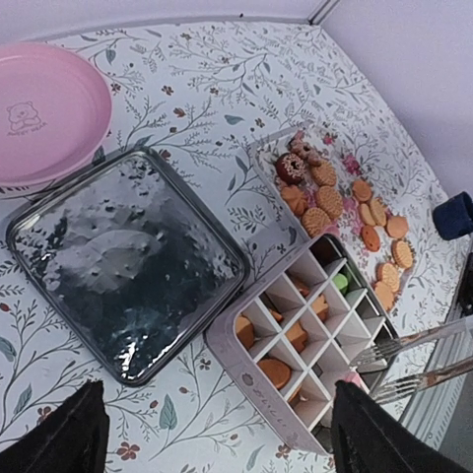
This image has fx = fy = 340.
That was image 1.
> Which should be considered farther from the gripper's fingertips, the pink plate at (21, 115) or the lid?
pink plate
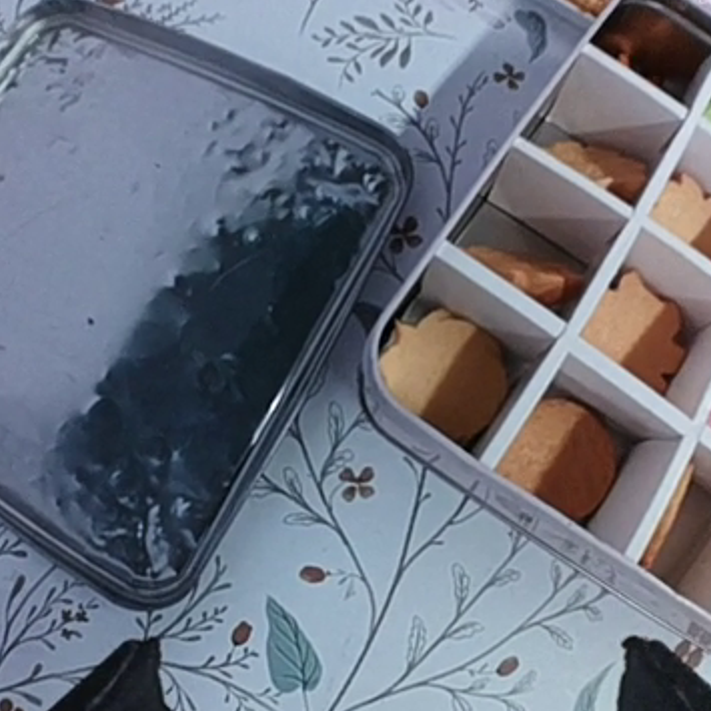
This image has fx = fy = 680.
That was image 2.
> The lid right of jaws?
No.
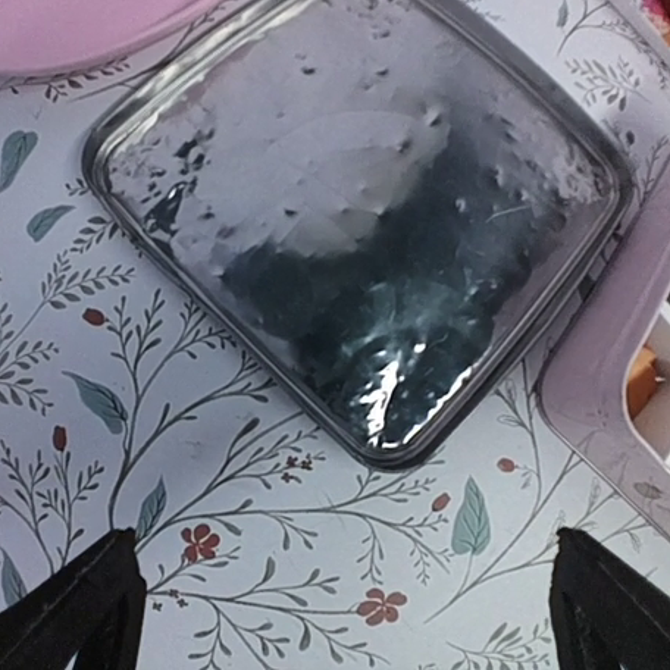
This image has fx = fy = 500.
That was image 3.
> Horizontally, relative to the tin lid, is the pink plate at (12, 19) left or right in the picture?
left
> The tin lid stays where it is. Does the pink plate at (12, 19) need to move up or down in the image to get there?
down
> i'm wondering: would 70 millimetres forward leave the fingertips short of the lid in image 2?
Yes.
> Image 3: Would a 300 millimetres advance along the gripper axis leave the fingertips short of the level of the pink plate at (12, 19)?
No.
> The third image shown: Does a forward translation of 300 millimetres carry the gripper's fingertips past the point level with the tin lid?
Yes.
